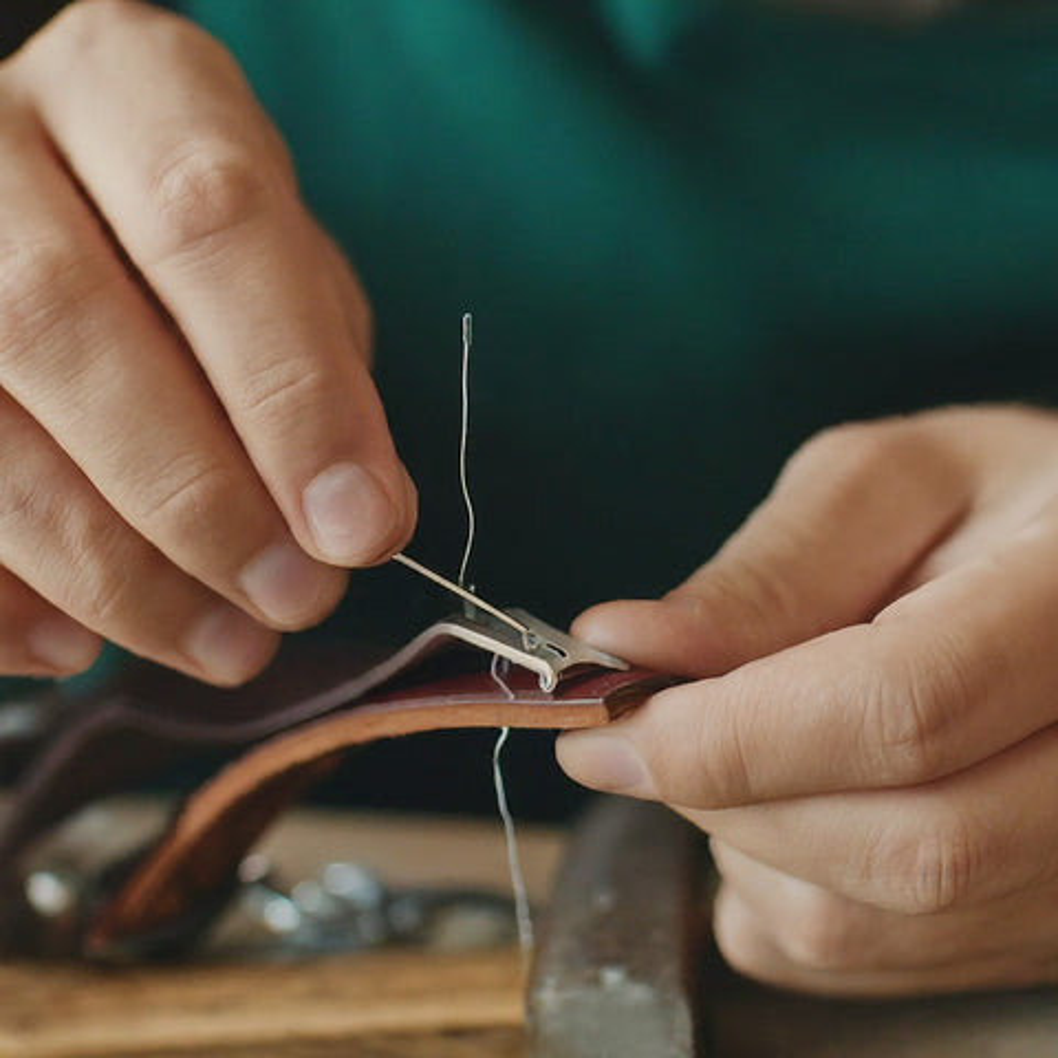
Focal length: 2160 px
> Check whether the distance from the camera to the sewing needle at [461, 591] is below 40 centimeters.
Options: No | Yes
Yes
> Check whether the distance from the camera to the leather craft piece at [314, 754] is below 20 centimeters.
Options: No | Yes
No
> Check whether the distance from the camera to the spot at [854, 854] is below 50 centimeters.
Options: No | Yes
Yes
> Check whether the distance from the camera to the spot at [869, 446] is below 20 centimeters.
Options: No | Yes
No
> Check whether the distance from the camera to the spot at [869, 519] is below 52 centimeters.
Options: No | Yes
Yes
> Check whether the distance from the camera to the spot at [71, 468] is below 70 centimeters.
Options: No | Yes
Yes
